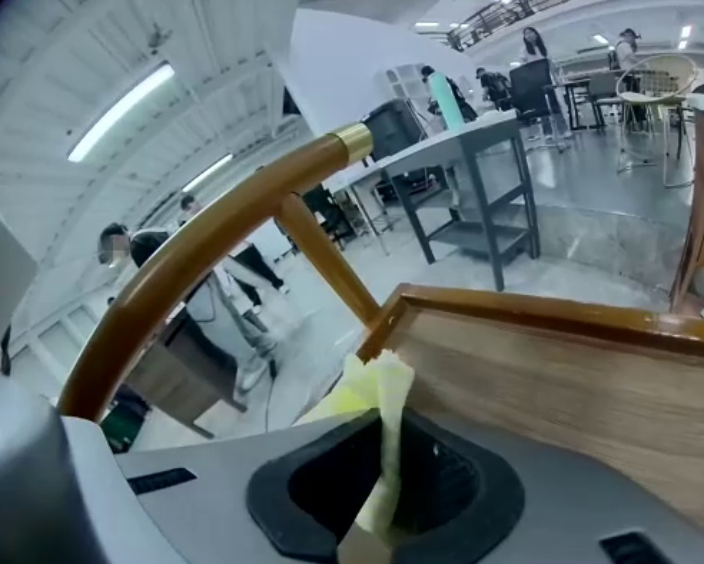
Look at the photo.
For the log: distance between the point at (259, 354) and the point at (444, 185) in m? 1.91 m
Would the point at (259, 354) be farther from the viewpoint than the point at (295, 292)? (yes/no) No
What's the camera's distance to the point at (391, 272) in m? 1.75 m
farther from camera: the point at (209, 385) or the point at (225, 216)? The point at (209, 385)
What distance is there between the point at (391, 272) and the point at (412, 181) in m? 1.22 m
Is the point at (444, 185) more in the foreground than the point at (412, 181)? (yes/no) Yes
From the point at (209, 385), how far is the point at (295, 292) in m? 1.57 m
